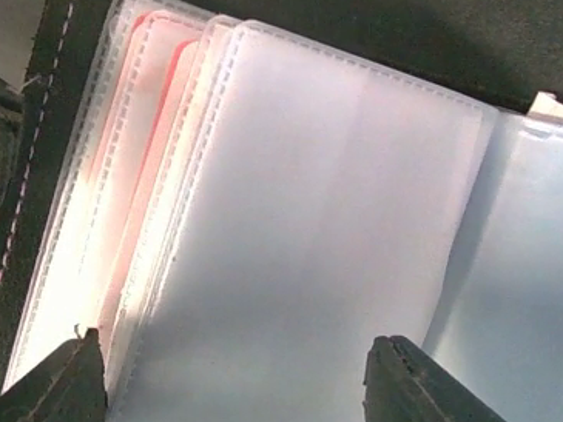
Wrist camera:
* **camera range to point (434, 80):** 4.9 in
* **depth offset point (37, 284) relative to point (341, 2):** -1.3 in
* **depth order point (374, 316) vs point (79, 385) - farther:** point (374, 316)
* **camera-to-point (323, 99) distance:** 3.7 in
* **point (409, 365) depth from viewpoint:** 3.3 in
